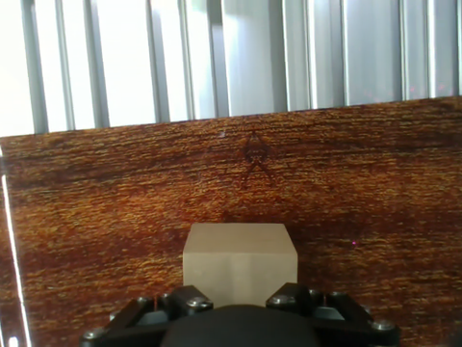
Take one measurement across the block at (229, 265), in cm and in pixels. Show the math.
True size ≈ 5.1 cm
Endpoints: (183, 265), (297, 265)
Apparent size = 297 - 183 = 114 px
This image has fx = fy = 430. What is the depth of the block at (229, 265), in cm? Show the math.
Depth = focal length · true size / apparent size = 430 · 5.1 / 114 = 19.2 cm
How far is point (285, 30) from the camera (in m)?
0.289
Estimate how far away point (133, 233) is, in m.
0.297
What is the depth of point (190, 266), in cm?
19.5
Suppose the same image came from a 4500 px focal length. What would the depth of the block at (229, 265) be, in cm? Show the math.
Depth = focal length · true size / apparent size = 4500 · 5.1 / 114 = 201.3 cm
